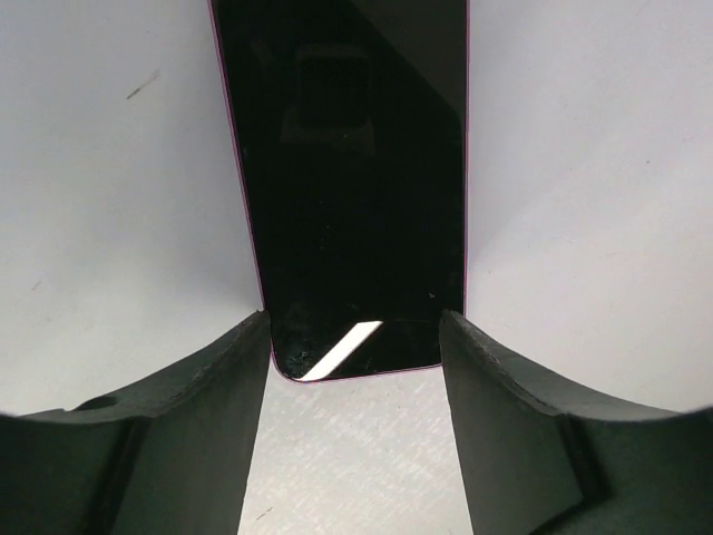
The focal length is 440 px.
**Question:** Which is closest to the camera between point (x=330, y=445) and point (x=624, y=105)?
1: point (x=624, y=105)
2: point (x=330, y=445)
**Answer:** 1: point (x=624, y=105)

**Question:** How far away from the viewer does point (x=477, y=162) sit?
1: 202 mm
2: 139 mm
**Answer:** 2: 139 mm

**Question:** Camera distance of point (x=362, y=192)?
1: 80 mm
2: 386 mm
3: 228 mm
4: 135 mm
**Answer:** 4: 135 mm

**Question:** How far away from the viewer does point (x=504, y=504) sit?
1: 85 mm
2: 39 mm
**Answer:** 1: 85 mm

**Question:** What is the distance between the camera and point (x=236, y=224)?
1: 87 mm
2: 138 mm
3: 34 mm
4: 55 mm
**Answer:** 2: 138 mm

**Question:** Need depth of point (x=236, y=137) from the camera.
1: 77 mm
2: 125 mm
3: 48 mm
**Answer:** 2: 125 mm

